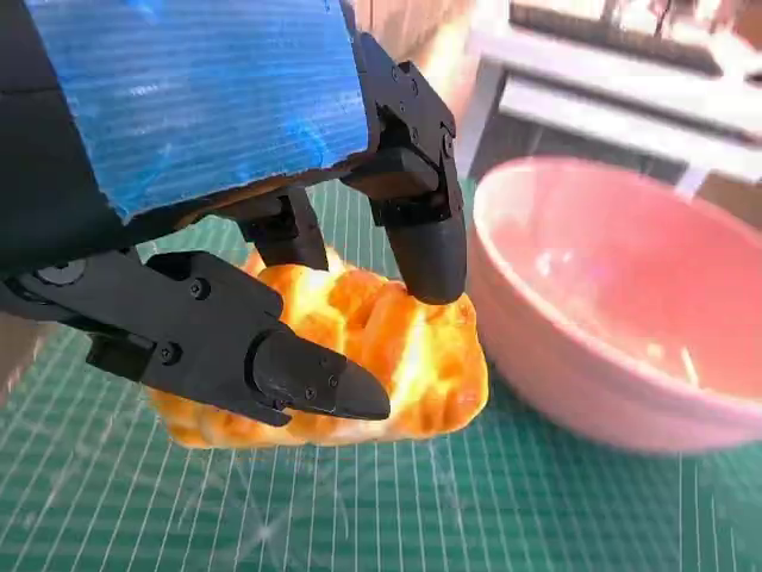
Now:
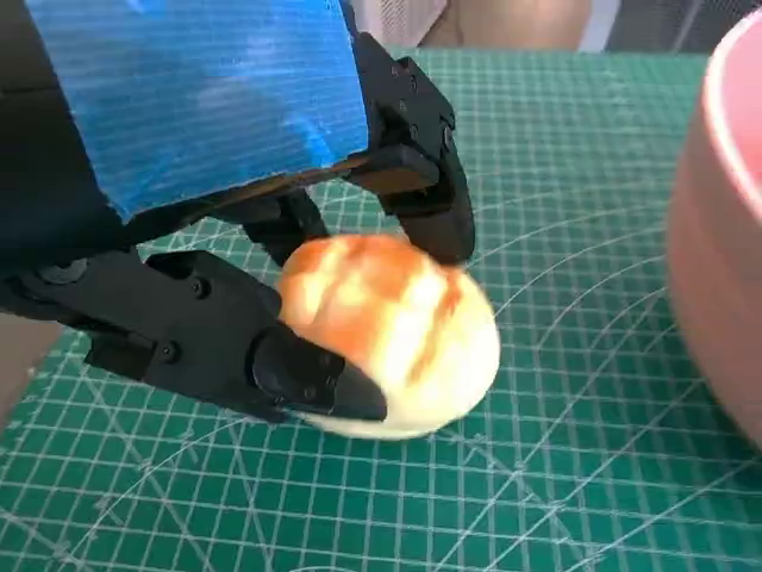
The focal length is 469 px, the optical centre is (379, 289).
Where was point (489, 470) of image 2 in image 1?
hidden
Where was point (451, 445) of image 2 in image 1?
hidden
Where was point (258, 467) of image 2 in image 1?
hidden
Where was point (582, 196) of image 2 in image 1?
hidden
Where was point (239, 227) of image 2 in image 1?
hidden
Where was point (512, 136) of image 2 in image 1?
hidden
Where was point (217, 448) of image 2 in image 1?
hidden
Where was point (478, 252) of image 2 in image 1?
hidden
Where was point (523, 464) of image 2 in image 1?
hidden
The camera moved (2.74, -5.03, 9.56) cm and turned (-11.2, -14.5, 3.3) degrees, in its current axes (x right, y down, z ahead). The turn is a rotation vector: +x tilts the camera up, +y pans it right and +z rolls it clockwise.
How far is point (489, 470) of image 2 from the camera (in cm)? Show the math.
Same point in image 1: hidden, so can't triangulate
Estimated depth ≈ 15.6 cm
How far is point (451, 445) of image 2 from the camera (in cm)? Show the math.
Same point in image 1: hidden, so can't triangulate
Estimated depth ≈ 16.2 cm
